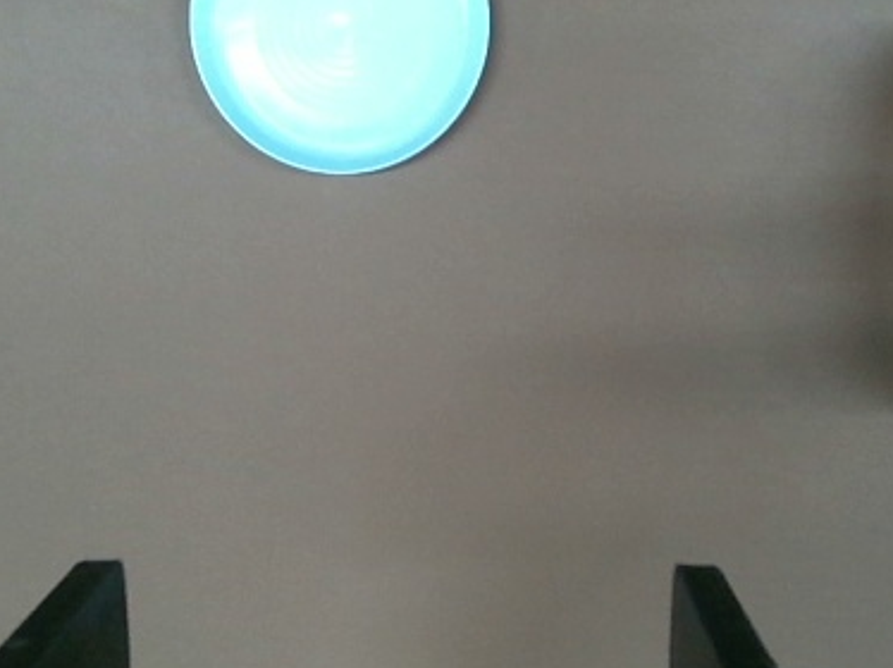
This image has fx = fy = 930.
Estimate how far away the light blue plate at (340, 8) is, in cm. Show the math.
Actual size ≈ 18.7 cm
Opposite edges: (189, 20), (488, 20)
Size in the image = 488 − 189 = 299 px
Distance from the camera = focal length × actual size ÷ size in the image = 930 × 18.7 ÷ 299 = 58.2 cm
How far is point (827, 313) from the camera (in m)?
0.616
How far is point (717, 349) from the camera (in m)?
0.620
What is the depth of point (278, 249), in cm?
61.1
